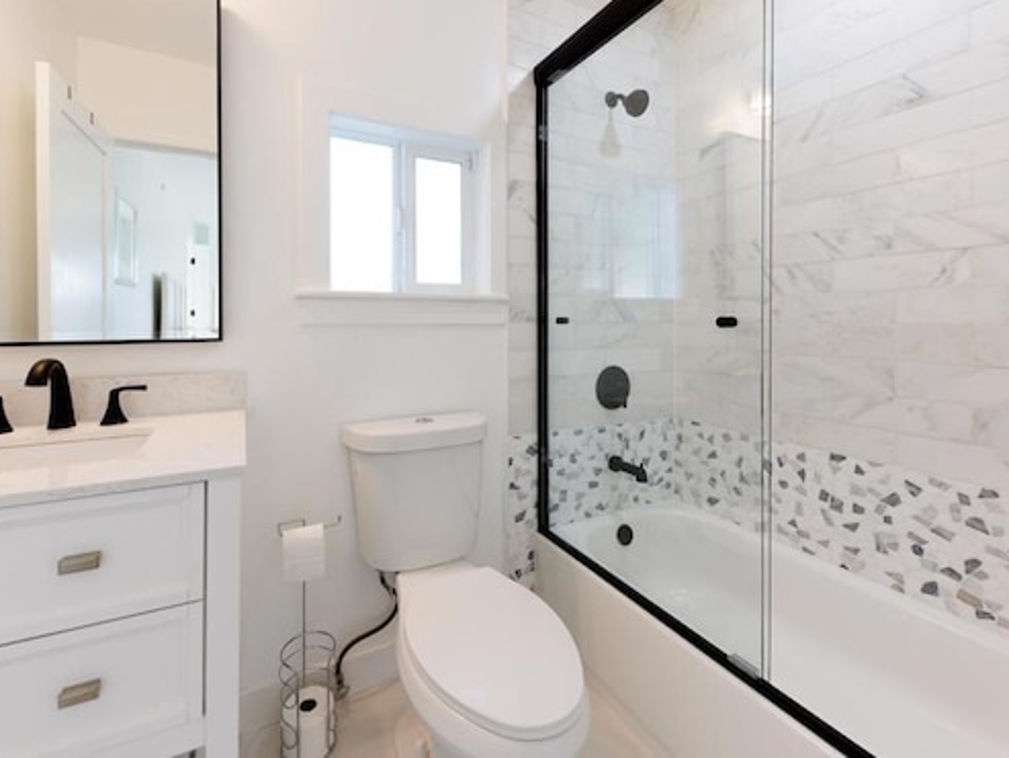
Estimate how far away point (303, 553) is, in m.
1.205
